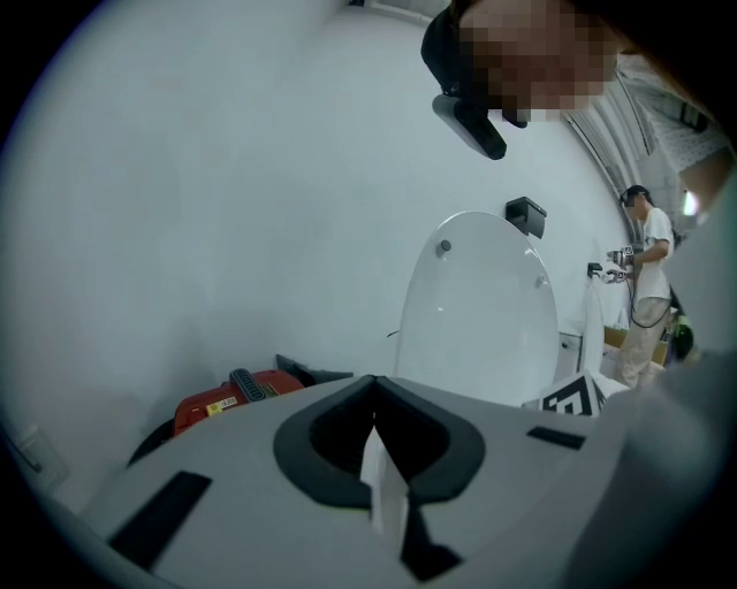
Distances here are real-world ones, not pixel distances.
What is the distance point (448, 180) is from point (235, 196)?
74.3cm

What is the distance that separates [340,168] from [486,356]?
628 millimetres

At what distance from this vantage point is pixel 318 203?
1.625ft

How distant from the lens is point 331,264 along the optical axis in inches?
20.41

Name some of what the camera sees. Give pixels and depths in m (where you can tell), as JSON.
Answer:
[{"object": "upright lid", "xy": [479, 316], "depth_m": 0.219}, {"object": "person", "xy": [644, 287]}]

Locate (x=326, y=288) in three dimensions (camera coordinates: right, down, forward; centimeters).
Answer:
(-13.5, -1.4, 52.2)

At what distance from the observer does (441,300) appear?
7.82 inches

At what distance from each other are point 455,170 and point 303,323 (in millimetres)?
777

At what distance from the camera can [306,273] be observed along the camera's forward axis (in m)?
0.51

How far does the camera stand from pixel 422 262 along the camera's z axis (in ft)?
0.65

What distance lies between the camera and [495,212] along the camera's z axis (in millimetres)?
581

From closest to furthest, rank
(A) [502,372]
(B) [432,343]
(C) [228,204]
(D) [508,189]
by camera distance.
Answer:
1. (B) [432,343]
2. (A) [502,372]
3. (C) [228,204]
4. (D) [508,189]

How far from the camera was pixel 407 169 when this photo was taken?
1.715 feet

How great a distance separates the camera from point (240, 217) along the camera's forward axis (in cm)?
45.7

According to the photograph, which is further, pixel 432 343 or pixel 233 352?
pixel 233 352

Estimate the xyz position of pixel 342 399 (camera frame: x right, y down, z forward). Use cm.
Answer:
(-1.4, 5.3, 7.8)

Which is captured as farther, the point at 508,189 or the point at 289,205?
the point at 508,189

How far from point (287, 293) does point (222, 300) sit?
239 mm
